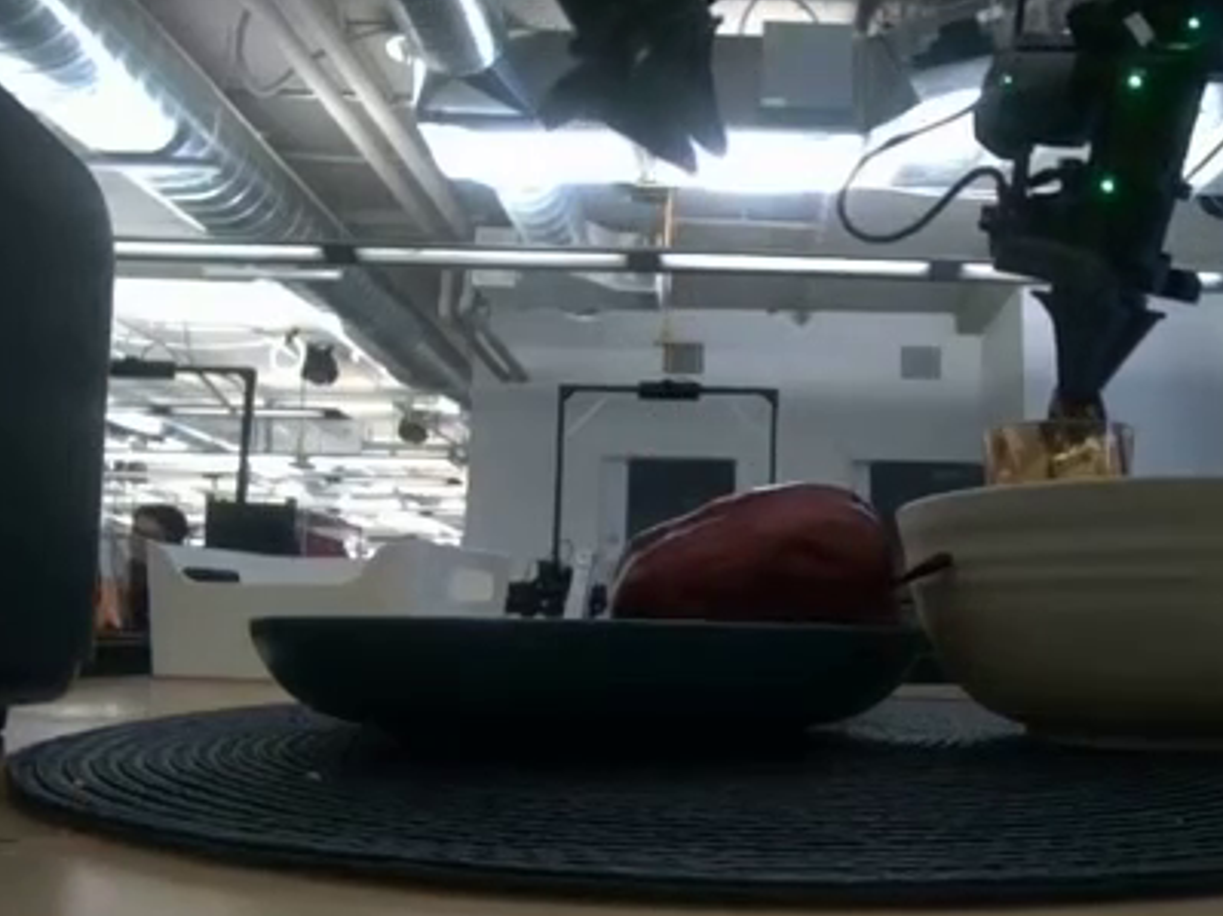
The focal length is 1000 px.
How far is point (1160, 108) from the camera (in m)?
0.570
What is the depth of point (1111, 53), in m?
0.612
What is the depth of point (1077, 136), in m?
0.638
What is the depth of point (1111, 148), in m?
0.589
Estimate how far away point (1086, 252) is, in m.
0.545
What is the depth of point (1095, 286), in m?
0.554
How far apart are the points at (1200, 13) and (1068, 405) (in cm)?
23.1
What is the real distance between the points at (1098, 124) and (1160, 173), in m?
0.048
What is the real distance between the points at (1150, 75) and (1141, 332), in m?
0.150
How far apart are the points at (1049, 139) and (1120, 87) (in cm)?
5.5
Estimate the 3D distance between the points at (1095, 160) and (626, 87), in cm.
28.8
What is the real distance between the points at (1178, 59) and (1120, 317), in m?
0.143
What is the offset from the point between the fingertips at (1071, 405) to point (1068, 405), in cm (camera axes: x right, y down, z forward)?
-0.5, 0.1, -0.8
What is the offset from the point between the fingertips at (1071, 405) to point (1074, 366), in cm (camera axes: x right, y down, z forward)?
-0.5, -2.2, -2.2
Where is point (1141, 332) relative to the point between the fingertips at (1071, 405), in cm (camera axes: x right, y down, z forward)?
3.8, -4.4, -1.9
